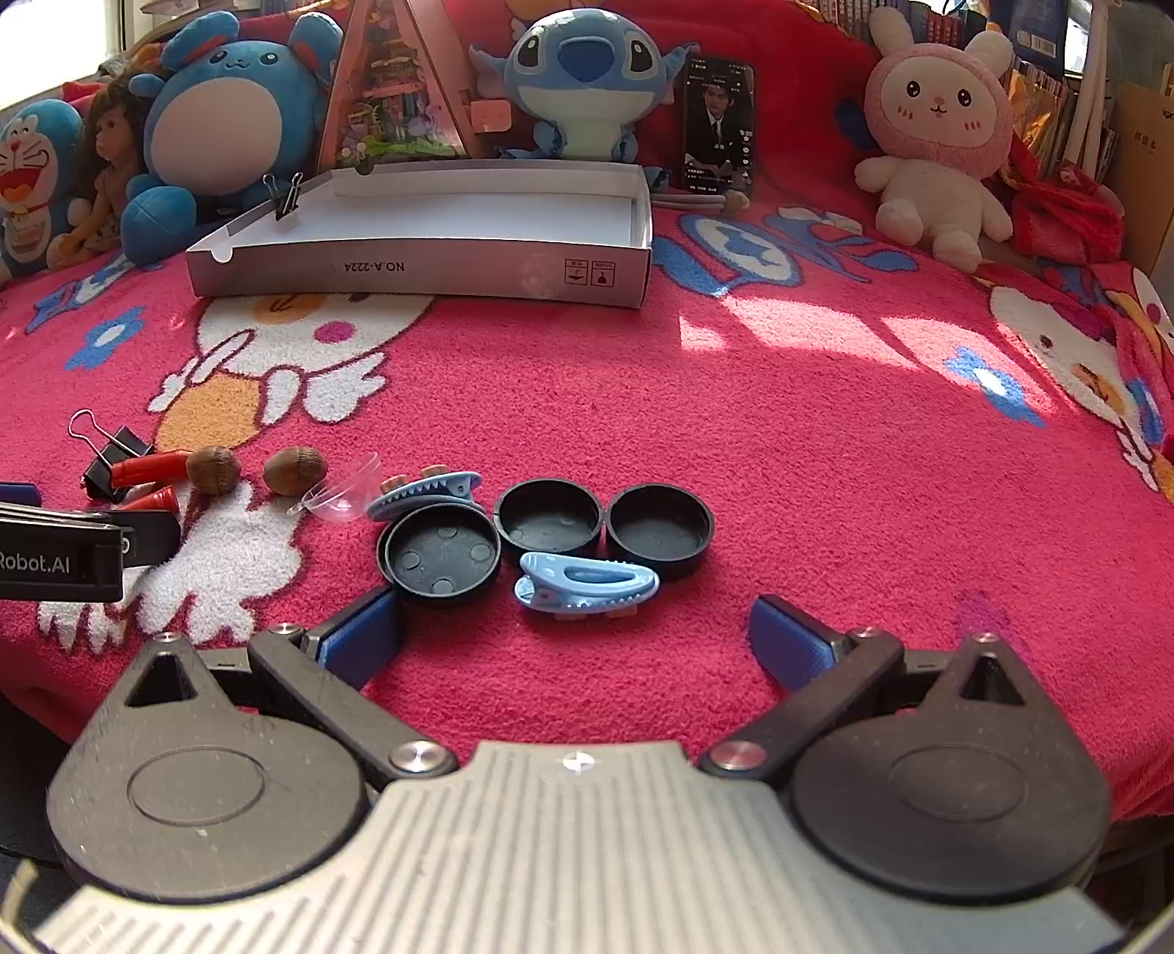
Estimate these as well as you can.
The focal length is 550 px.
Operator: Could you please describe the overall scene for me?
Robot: A robot gripper faces a bright pink blanket with cartoon patterns, on which several small items such as round black containers and clips are laid out. Behind them are a shallow open box and a row of plush toys, with some books in the background. Sunlight falls across part of the blanket.
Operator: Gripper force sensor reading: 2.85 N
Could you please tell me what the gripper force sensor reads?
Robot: The gripper force sensor reads 2.85 N.
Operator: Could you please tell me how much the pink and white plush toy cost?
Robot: I'm sorry, but the price of the plush toy can't be told from the photo.
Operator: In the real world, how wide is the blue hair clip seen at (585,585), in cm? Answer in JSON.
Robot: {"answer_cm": 1.6}
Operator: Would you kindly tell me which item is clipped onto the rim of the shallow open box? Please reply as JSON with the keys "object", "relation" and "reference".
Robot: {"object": "binder clip", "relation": "on the rim of", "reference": "shallow open box"}
